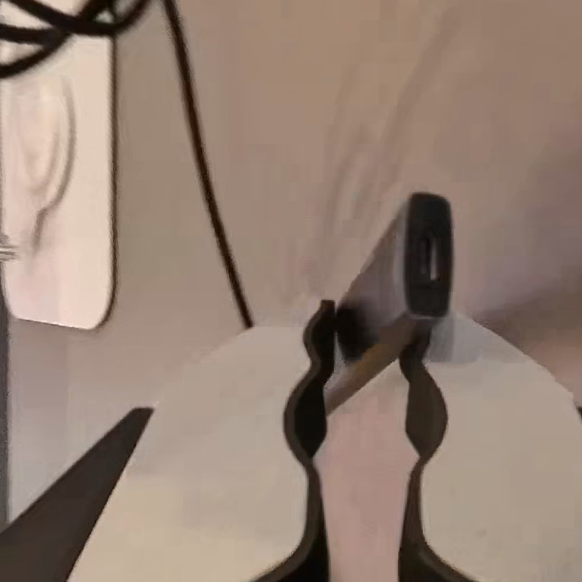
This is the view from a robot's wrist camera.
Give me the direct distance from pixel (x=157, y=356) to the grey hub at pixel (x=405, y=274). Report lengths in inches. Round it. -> Around 9 in.
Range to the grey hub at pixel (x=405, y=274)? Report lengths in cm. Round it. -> Close to 9 cm.
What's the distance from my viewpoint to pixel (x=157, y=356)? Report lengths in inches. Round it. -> The camera is 12 in from pixel (x=157, y=356).
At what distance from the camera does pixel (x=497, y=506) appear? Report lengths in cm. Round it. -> 7 cm from the camera.
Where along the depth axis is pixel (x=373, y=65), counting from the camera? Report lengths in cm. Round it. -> Maybe 21 cm.
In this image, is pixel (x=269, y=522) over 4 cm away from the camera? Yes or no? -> Yes.
